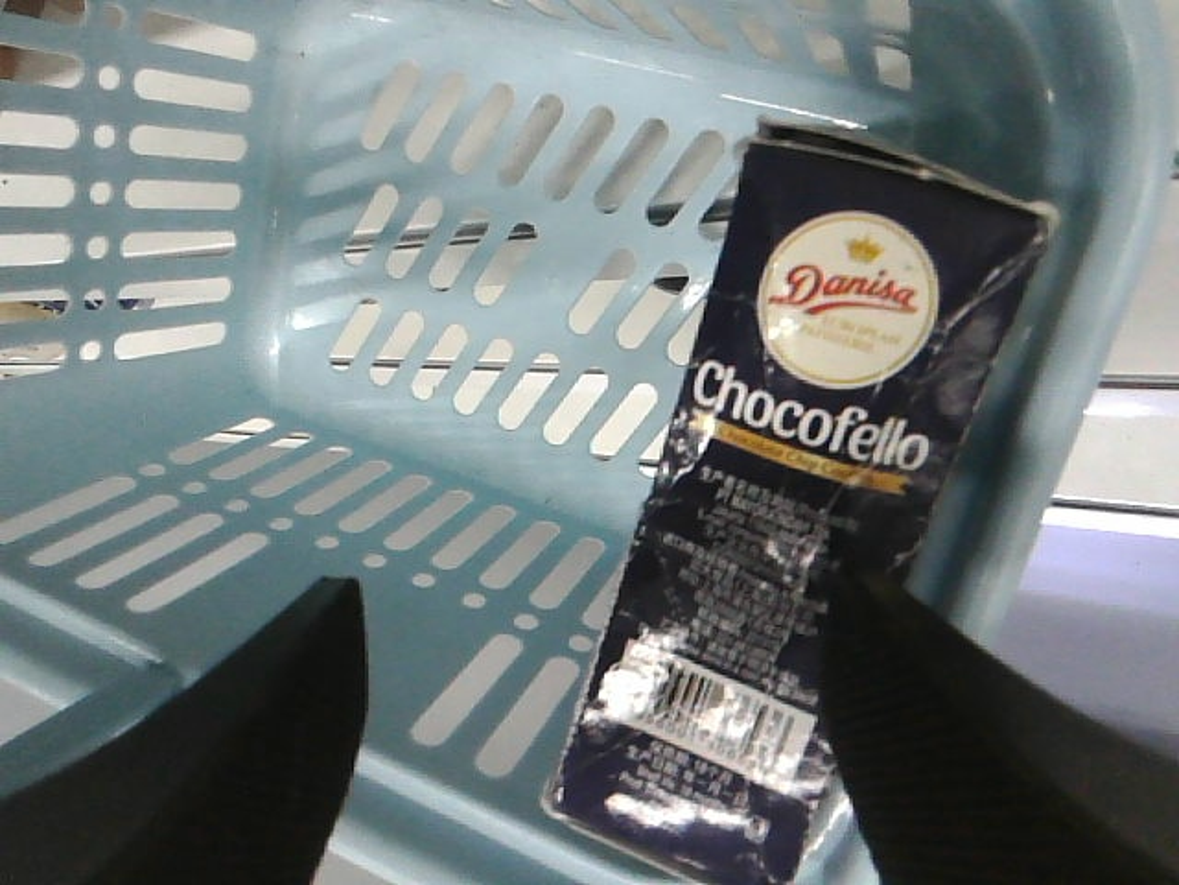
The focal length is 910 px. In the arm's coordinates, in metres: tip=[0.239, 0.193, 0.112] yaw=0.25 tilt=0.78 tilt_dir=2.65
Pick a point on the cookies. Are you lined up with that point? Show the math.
Cookies: at (811, 535)
Where the gripper would land if it went straight down: (668, 626)
Gap right in the picture ≈ 0.021 m
Gap up in the picture ≈ 0.014 m
Picture right, in the arm's axes = (cos(yaw), sin(yaw)) = (cos(0.25), sin(0.25)) = (0.969, 0.247)
Picture up, in the arm's axes = (-sin(yaw), cos(yaw)) = (-0.247, 0.969)
Move = gap right * picture right + gap up * picture up = 0.021 * (0.969, 0.247) + 0.014 * (-0.247, 0.969) = (0.017, 0.019) m
New position = tip + move = (0.239, 0.193) + (0.017, 0.019) = (0.256, 0.212) m
Length of the move = sqrt(0.017^2 + 0.019^2) = 0.025 m
Lined up (within 0.02 m)? 0.025 >= 0.02, so no
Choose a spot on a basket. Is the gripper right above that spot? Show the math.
Basket: at (279, 463)
Where the gripper would land if it went straight down: (668, 626)
Gap right in the picture ≈ -0.195 m
Gap up in the picture ≈ 0.034 m
Picture right, in the arm's axes = (cos(yaw), sin(yaw)) = (cos(0.25), sin(0.25)) = (0.969, 0.247)
Picture up, in the arm's axes = (-sin(yaw), cos(yaw)) = (-0.247, 0.969)
Move = gap right * picture right + gap up * picture up = -0.195 * (0.969, 0.247) + 0.034 * (-0.247, 0.969) = (-0.197, -0.015) m
New position = tip + move = (0.239, 0.193) + (-0.197, -0.015) = (0.042, 0.178) m
Length of the move = sqrt((-0.197)^2 + (-0.015)^2) = 0.198 m
Lined up (within 0.02 m)? 0.198 >= 0.02, so no
